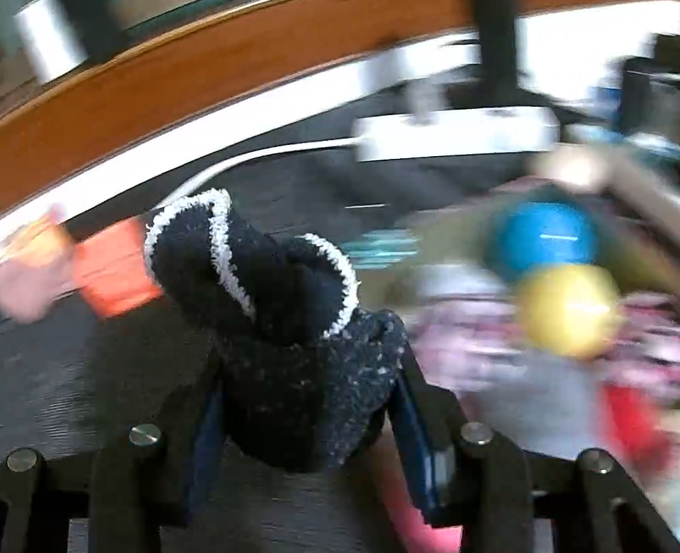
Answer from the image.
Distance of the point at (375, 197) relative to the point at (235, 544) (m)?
~0.286 m
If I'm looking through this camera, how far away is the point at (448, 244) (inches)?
~10.2 in
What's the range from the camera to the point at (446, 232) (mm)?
~252 mm
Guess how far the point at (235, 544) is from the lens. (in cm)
~18.3 cm
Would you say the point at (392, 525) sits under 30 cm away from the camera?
Yep
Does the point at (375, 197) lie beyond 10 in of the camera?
Yep
